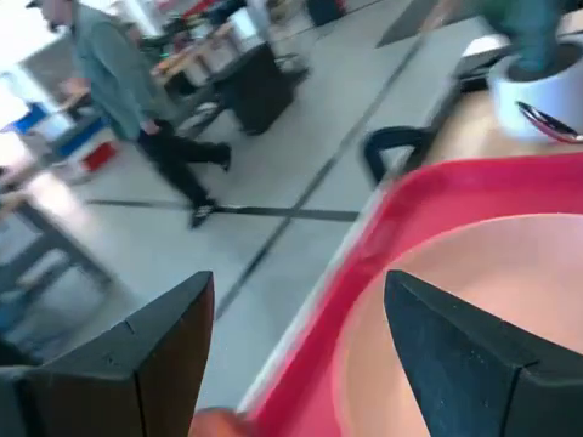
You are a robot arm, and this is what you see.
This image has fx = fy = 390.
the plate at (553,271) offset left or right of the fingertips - Right 19.8cm
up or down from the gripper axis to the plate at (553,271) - Down
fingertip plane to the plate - 16.0cm
